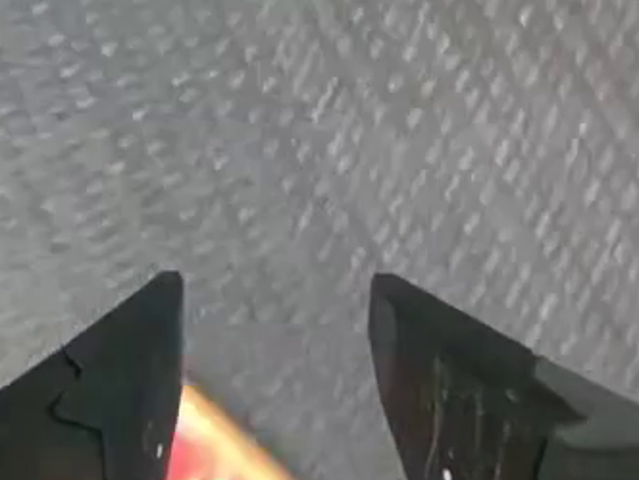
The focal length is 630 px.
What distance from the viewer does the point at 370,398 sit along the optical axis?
16.6cm

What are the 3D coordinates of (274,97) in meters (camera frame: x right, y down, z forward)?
(-0.013, -0.039, 0.168)

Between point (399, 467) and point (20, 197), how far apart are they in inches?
5.03

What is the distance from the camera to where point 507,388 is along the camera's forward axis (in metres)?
0.074

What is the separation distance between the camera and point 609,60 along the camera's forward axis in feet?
0.533

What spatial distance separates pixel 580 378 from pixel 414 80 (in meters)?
0.106

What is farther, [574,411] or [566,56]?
[566,56]

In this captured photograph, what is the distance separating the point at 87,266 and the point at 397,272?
8.5cm

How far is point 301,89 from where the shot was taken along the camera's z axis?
0.550 ft

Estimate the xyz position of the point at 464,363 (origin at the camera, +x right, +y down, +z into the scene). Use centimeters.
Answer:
(1.8, 1.5, 8.2)

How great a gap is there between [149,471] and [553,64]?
137mm

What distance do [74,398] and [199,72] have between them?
0.410ft

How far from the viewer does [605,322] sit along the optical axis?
162 mm

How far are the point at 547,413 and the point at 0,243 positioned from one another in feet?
0.516

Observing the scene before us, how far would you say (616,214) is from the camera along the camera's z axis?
0.162m

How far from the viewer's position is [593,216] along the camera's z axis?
163 millimetres

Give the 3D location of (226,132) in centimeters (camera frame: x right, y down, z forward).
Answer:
(-2.6, -3.0, 16.9)

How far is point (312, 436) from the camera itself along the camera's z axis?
16.7 centimetres

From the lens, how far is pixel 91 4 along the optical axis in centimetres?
17.1

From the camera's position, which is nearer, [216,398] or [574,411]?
[574,411]

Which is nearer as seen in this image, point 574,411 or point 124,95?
point 574,411
